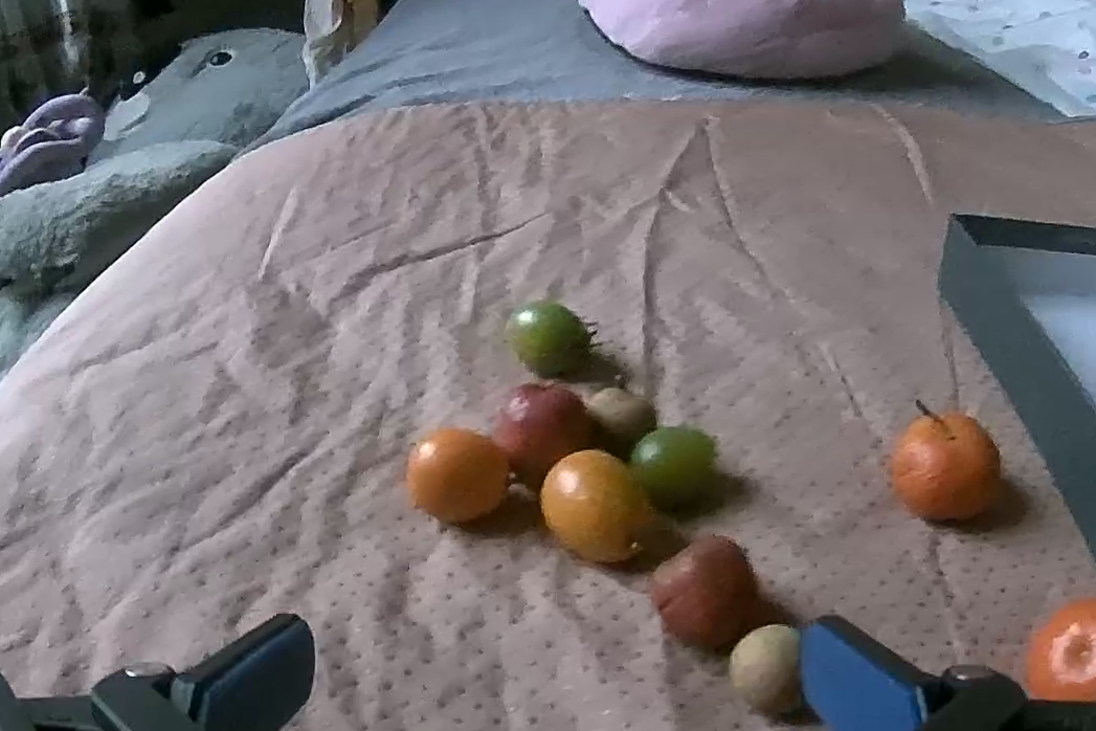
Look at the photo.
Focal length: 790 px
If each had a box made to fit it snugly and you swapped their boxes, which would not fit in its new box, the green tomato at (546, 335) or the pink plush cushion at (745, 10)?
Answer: the pink plush cushion
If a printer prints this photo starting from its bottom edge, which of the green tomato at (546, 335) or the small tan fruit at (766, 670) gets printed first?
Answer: the small tan fruit
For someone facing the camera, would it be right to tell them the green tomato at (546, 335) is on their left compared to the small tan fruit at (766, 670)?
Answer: no
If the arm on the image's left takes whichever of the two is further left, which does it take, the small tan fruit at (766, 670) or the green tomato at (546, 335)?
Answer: the green tomato
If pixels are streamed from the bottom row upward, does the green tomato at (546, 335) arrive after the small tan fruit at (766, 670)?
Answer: yes
